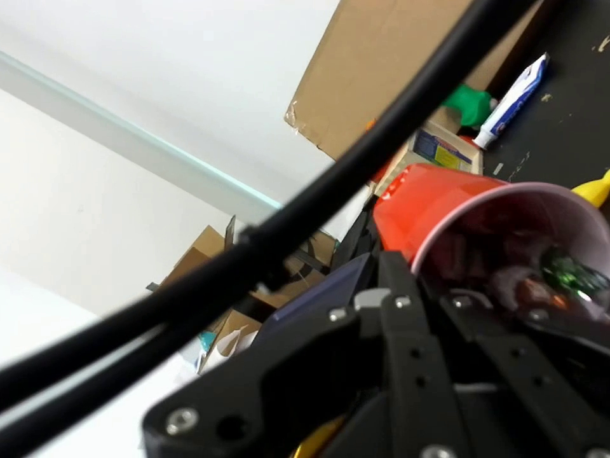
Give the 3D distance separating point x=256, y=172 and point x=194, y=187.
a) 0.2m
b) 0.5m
a)
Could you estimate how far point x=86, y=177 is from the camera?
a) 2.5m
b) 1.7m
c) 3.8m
b)
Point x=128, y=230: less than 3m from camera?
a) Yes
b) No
a)
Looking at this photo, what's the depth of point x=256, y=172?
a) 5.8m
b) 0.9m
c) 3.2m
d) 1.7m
d)
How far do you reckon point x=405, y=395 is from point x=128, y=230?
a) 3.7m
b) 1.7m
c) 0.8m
b)
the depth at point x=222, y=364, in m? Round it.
0.1m
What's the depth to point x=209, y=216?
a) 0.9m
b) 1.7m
b)
